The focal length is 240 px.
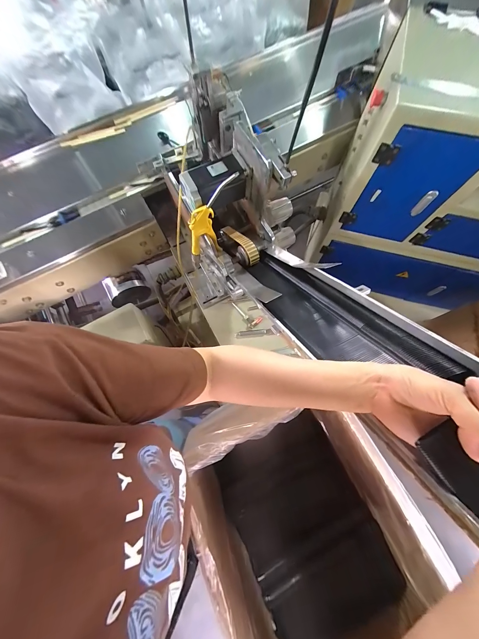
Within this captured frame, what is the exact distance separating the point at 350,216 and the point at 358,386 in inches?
28.76

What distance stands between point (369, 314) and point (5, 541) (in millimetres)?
441

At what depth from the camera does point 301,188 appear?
1.322 m

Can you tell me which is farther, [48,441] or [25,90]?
[25,90]

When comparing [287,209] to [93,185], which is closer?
[287,209]

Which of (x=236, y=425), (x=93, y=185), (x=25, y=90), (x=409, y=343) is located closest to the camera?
(x=409, y=343)

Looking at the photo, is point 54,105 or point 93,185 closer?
point 93,185

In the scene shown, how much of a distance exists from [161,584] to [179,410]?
0.823 m

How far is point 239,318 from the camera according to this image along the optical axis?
31.14 inches

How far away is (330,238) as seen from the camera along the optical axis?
92.8 centimetres

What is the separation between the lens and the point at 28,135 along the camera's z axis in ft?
4.191

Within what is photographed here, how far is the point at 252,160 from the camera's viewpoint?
524 millimetres

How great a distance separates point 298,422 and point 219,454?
29.5 cm

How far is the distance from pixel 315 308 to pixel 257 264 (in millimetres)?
213

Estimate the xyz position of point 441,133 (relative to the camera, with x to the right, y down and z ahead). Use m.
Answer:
(0.451, -0.414, 0.533)

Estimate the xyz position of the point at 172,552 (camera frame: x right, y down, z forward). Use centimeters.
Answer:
(-6.7, 23.5, 24.2)

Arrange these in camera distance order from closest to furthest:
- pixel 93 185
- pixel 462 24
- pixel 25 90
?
pixel 462 24 < pixel 93 185 < pixel 25 90

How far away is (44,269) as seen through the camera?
0.709 metres

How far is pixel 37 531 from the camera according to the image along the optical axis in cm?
14.8

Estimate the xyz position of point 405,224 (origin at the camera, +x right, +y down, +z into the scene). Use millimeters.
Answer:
(539, -309, 778)

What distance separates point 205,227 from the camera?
23.19 inches

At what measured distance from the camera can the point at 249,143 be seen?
0.504m

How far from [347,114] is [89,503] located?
4.486 feet
